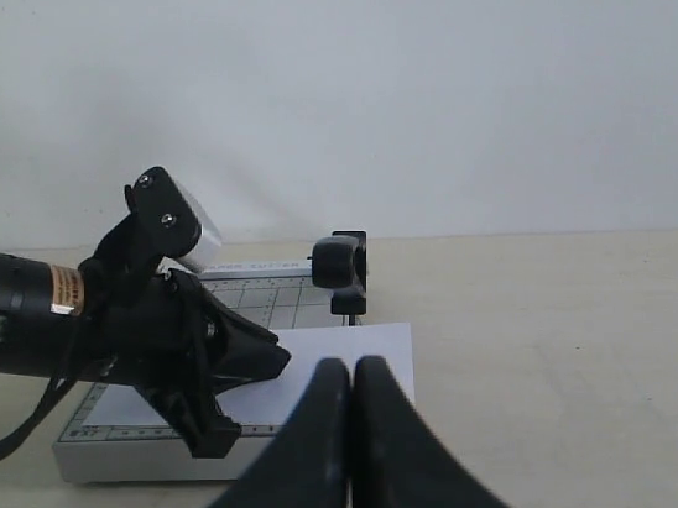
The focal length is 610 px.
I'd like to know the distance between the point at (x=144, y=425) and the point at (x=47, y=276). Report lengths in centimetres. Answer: Roughly 13.7 centimeters
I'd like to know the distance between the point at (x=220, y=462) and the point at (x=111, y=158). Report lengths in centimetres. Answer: Roughly 41.9 centimeters
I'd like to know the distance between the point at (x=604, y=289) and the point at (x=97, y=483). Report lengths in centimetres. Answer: Roughly 44.7 centimeters
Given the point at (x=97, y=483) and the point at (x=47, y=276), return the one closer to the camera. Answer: The point at (x=47, y=276)
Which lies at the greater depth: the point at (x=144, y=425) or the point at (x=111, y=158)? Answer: The point at (x=111, y=158)
